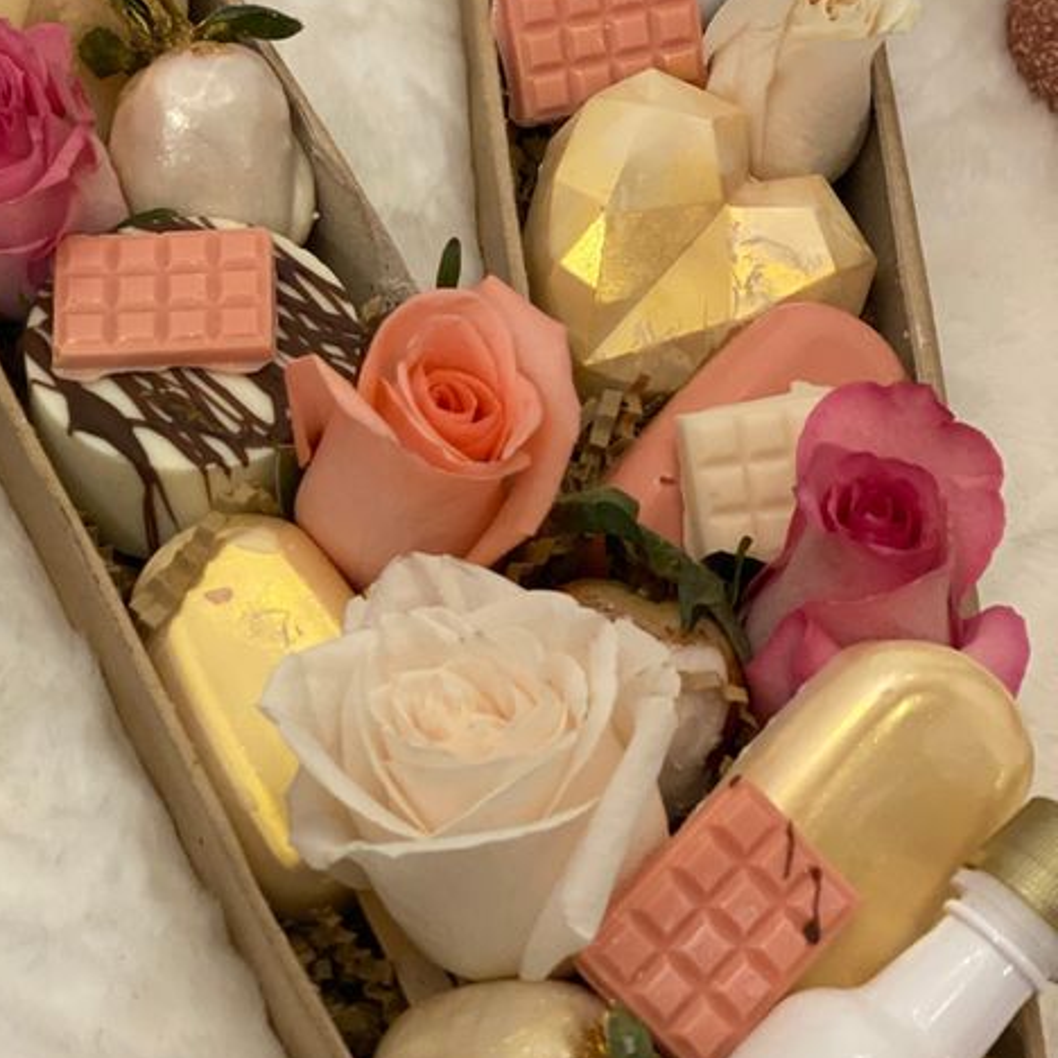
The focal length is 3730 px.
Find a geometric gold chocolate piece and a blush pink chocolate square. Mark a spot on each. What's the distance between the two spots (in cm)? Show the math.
Geometric gold chocolate piece: at (674, 236), depth ~ 65.0 cm
Blush pink chocolate square: at (717, 925), depth ~ 56.0 cm
Difference in the image plane ~ 10.7 cm
Depth difference = 65.0 - 56.0 = 9.0 cm
Distance = sqrt(difference in the image plane**2 + depth difference**2) = sqrt(10.7**2 + 9.0**2) = 14.0 cm
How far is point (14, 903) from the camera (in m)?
0.623
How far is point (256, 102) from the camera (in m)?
0.646
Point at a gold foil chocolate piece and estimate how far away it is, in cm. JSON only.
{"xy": [236, 665], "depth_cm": 59.9}
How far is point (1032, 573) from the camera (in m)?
0.665
